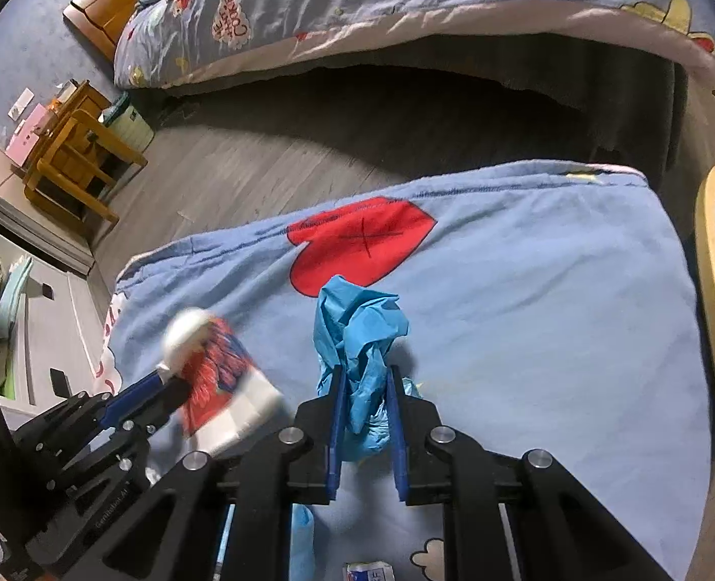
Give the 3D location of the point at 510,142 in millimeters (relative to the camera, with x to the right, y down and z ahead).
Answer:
(269, -267, 465)

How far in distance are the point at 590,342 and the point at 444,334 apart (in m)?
0.081

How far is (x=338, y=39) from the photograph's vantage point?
35.5 cm

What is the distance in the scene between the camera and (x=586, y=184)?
153mm

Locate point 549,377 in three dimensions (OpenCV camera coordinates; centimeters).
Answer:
(9.6, 4.3, 13.0)

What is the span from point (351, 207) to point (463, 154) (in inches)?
15.60

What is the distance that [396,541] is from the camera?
12.5 cm

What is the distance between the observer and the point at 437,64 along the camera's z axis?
0.371 m

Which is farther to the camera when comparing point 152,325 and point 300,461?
point 152,325

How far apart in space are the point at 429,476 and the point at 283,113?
85.5 cm

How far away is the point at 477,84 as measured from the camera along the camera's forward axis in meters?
0.538

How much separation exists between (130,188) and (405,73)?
42.16 inches

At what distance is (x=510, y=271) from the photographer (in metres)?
0.156

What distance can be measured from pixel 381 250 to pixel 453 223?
4.5cm

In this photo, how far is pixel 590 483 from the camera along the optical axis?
0.330 ft

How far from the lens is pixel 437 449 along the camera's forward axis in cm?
7.0

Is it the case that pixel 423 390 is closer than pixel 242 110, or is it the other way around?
pixel 423 390

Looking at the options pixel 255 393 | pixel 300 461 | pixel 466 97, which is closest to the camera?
pixel 300 461

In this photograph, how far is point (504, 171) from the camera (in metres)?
0.173

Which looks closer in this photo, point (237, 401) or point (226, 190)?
point (237, 401)

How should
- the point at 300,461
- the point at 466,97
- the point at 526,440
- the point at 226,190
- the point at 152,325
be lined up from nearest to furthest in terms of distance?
the point at 300,461, the point at 526,440, the point at 152,325, the point at 466,97, the point at 226,190

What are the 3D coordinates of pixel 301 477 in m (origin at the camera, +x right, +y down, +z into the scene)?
(-0.014, 0.044, 0.064)

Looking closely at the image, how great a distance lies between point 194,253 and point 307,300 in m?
0.119
